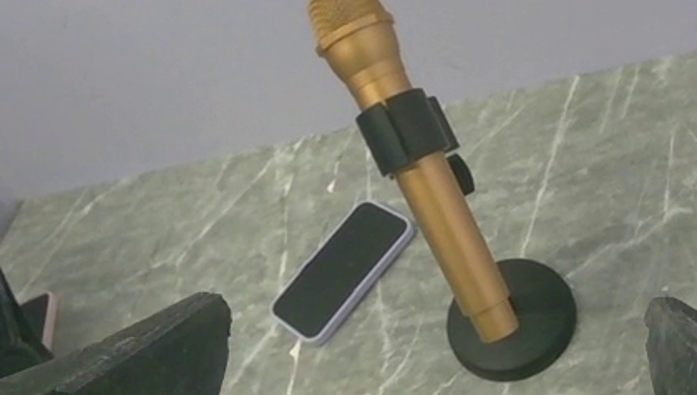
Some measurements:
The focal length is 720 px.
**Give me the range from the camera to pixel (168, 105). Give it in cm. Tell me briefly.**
89.0 centimeters or so.

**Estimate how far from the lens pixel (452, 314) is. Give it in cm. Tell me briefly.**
Looks like 60.7 centimeters.

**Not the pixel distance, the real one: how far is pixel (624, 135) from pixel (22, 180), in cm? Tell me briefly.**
They're about 80.9 centimeters apart.

